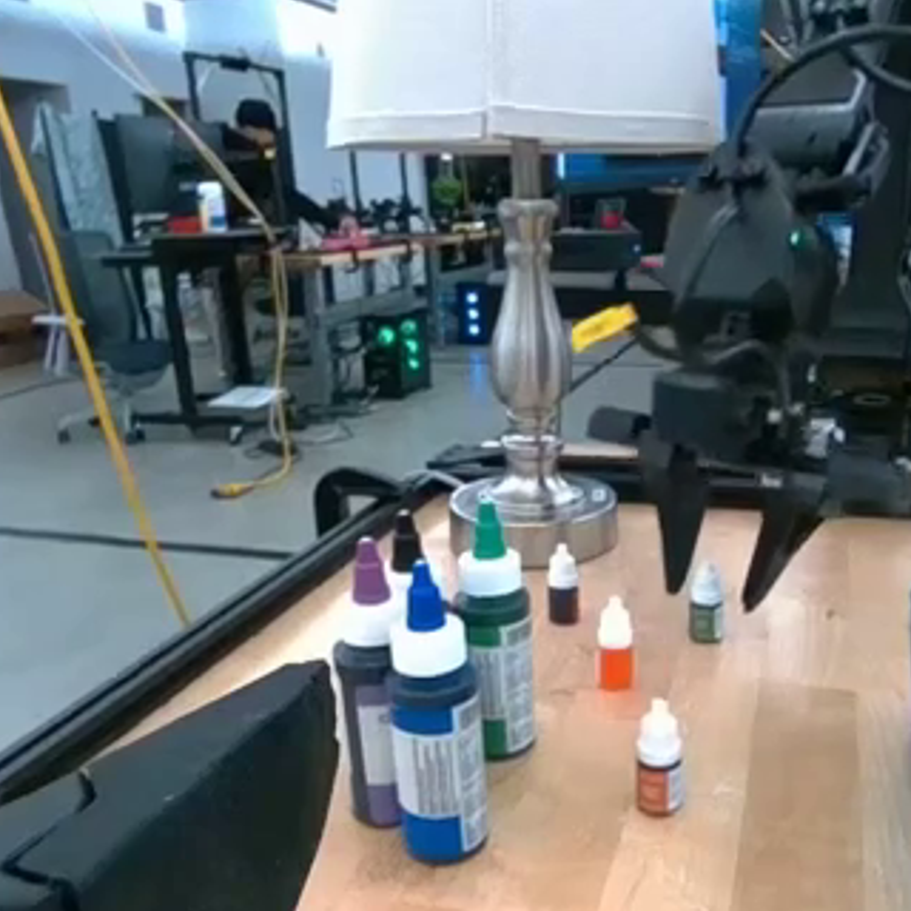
In the image from the wrist camera, what shift lines the gripper up on the lamp at column 474, row 75? Round it. -> left by 7 cm, up by 11 cm
How far forward must the end effector still travel before its fingertips draw even with the lamp at column 474, row 75? Round it. -> 42 cm
Homework: in the wrist camera image, how far above or below the gripper axis is the small bottle at column 659, row 744? Round it. -> down by 16 cm
remaining TCP advance to the small bottle at column 659, row 744? Round it. -> 23 cm
